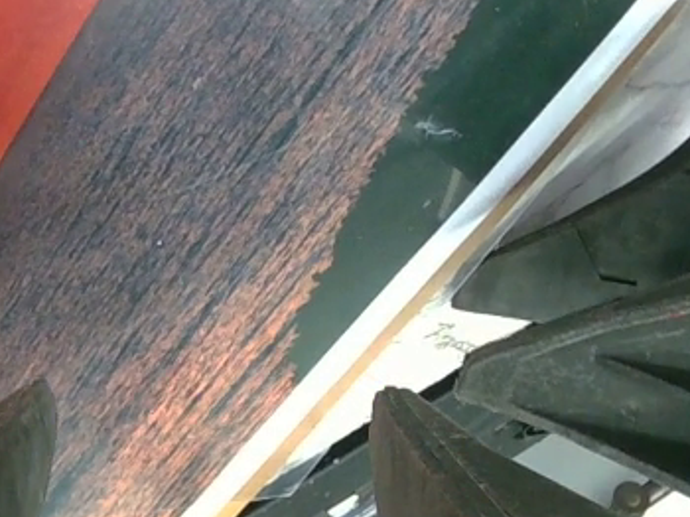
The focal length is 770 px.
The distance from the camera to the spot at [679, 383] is 7.9 inches.
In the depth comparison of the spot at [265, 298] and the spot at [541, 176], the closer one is the spot at [265, 298].
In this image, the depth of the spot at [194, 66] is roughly 5.9 inches.
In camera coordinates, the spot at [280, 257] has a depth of 8.1 inches.
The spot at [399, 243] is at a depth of 9.2 inches.
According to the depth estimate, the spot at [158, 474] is 9.5 inches from the camera.
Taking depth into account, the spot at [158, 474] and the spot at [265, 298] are 3.0 inches apart.
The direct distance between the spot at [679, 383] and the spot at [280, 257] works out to 4.1 inches.
